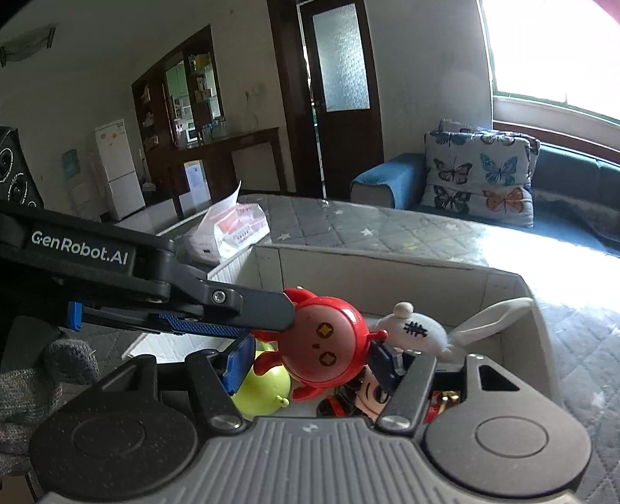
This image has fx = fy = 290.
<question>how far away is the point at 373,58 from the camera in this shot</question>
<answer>Looks like 1.55 m.</answer>
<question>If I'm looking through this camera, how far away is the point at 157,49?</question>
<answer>Maybe 2.57 m.</answer>
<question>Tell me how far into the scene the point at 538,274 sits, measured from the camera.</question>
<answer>Close to 0.30 m.</answer>
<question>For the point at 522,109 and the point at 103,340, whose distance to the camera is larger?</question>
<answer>The point at 522,109, it's more distant.</answer>
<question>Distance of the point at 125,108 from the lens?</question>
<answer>I'd estimate 3.24 m.</answer>
